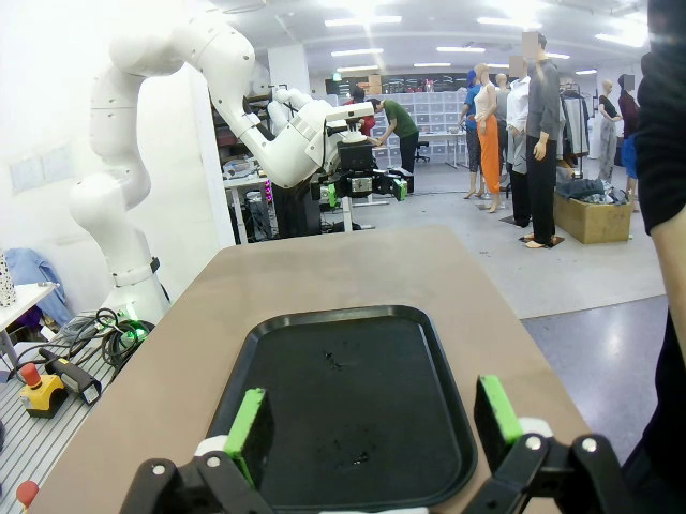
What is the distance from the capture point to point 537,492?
89mm

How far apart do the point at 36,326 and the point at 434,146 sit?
5.714m

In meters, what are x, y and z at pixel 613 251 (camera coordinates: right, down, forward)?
(2.404, -0.160, 2.797)

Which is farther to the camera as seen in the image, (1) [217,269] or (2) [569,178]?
(2) [569,178]

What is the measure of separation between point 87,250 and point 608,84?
6.004m

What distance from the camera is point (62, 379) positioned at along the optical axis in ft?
2.109

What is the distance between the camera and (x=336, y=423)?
0.370 m

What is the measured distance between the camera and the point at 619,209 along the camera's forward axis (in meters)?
2.844

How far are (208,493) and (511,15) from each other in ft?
19.752

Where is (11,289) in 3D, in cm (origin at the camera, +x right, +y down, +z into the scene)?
(-96.6, 6.0, 87.3)

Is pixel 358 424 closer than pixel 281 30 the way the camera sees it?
Yes

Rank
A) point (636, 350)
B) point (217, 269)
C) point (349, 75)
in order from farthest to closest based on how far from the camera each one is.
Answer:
point (349, 75) > point (636, 350) > point (217, 269)

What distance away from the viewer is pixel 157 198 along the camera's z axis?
6.002 feet

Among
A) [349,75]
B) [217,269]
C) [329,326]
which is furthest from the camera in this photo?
[349,75]

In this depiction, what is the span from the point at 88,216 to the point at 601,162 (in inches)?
216.05

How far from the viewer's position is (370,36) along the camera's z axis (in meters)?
5.279

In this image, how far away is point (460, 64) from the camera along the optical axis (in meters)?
5.439

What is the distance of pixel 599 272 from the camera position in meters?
2.499

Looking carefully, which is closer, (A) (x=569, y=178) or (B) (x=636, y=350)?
(B) (x=636, y=350)

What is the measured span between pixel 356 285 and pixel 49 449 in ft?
2.053

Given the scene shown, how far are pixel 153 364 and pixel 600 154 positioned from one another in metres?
5.484

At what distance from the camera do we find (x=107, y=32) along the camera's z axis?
1.518m

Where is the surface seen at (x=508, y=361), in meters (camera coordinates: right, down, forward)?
(0.197, 0.105, 0.411)
